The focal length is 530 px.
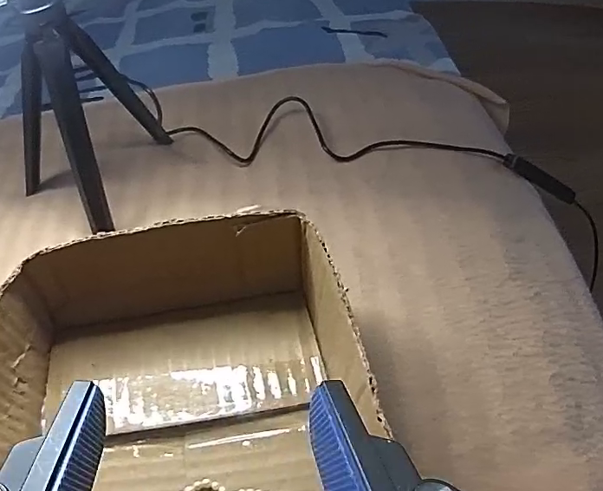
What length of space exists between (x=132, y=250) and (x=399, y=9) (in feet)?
1.848

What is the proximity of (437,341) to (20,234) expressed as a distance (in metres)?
0.315

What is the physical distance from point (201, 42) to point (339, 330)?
515mm

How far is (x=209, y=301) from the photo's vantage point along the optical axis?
1.003 feet

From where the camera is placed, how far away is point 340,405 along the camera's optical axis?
0.359ft

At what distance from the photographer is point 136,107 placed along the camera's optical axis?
1.354ft

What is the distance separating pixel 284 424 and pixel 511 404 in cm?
12.1

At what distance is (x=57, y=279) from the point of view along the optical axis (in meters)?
0.274

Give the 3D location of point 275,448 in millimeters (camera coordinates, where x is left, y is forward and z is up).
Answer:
(10, 244, -98)

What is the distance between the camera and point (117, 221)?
15.02 inches

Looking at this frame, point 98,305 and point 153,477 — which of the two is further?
point 98,305

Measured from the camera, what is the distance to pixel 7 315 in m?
0.248

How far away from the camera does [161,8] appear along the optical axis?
0.756 meters

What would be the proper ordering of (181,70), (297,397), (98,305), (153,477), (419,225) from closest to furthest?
(153,477) → (297,397) → (98,305) → (419,225) → (181,70)

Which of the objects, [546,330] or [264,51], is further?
[264,51]

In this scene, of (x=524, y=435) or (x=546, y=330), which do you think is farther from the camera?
(x=546, y=330)

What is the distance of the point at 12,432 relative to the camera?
225mm

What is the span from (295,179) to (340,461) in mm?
319

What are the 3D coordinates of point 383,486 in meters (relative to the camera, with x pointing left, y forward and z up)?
(-0.015, 0.085, -0.041)

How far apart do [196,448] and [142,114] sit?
28.6 cm

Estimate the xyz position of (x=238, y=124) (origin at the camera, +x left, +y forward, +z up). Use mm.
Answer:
(53, 458, 106)

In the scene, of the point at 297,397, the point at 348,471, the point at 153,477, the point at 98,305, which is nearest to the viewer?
the point at 348,471

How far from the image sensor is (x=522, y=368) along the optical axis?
0.908 ft
